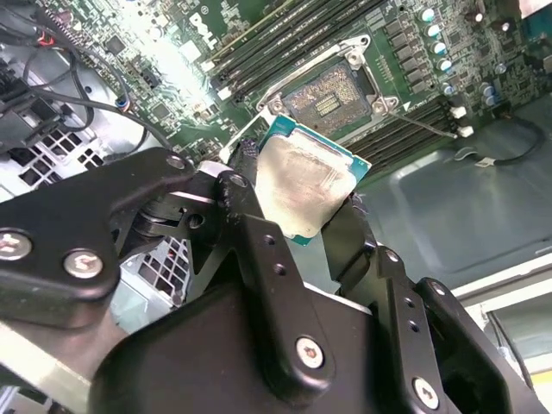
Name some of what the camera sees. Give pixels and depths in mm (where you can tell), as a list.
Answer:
- thin lever wire [423, 124]
- cpu [306, 185]: 144 mm

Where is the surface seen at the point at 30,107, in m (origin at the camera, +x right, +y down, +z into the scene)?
(-0.166, -0.067, 0.230)

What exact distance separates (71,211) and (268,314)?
44mm

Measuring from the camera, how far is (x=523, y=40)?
254mm

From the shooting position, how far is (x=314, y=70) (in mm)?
267

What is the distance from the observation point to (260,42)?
25.6 centimetres

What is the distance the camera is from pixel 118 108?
0.916 feet

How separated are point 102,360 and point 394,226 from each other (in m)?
0.253

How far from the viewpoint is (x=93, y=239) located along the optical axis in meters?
0.065

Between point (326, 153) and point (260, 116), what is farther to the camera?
point (260, 116)

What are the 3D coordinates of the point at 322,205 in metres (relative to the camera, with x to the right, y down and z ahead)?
(0.021, 0.000, 0.150)

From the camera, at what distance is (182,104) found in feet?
0.946

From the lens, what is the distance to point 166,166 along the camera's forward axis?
0.325ft

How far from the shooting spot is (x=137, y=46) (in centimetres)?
26.2

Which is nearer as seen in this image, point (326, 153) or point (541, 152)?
point (326, 153)

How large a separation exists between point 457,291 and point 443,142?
0.511 ft

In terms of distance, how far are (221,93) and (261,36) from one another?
0.052 m

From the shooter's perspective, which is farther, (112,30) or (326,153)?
(112,30)
